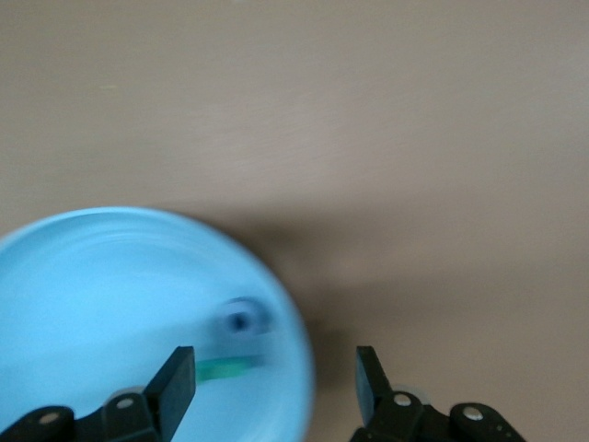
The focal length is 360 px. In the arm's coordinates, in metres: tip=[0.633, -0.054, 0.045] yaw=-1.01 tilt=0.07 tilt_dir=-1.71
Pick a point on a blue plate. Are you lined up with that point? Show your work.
Blue plate: at (75, 305)
Going straight down, the gripper lands at: (275, 328)
Error right in the image ≈ -0.115 m
Error up in the image ≈ 0.013 m
Image right, in the arm's axes = (cos(yaw), sin(yaw)) = (cos(-1.01), sin(-1.01)) = (0.532, -0.847)
Image up, in the arm's axes = (-sin(yaw), cos(yaw)) = (0.847, 0.532)
Move = error right × image right + error up × image up = -0.115 × (0.532, -0.847) + 0.013 × (0.847, 0.532) = (-0.050, 0.104) m
Goal = tip + move = (0.633, -0.054) + (-0.050, 0.104) = (0.583, 0.050) m
Distance to move = √((-0.050)² + 0.104²) = 0.115 m
Lined up (within 0.02 m)? 0.115 ≥ 0.02, so no
